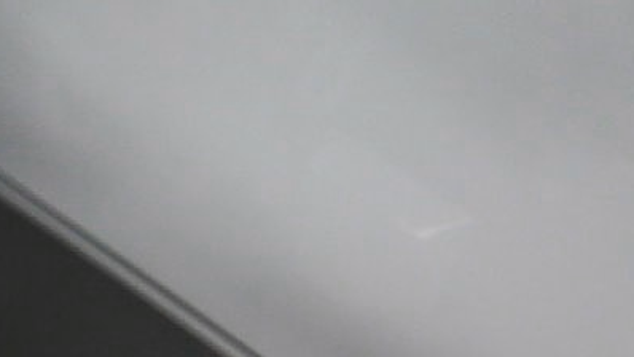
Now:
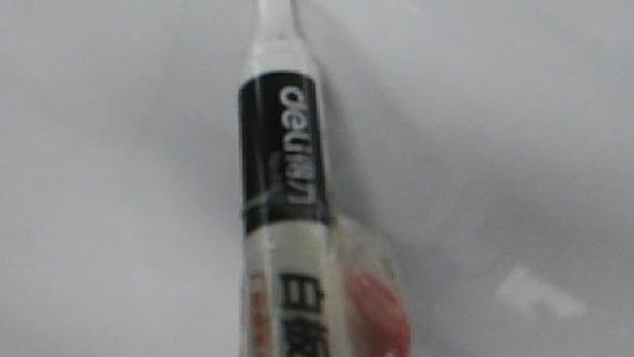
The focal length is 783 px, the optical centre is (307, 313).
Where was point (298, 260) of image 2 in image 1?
out of view
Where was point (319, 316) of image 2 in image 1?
out of view
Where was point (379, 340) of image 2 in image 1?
out of view
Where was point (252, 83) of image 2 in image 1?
out of view
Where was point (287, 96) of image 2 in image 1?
out of view
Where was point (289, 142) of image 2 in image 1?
out of view
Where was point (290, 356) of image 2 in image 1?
out of view
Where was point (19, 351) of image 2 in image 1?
[24, 47]
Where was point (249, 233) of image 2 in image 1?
out of view
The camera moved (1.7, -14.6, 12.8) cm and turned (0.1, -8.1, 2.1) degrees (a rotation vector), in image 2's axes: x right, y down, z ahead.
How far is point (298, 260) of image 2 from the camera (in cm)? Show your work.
In image 1: out of view, so can't triangulate
Depth by eye ≈ 12.0 cm
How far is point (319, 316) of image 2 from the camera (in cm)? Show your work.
In image 1: out of view, so can't triangulate
Depth by eye ≈ 11.7 cm
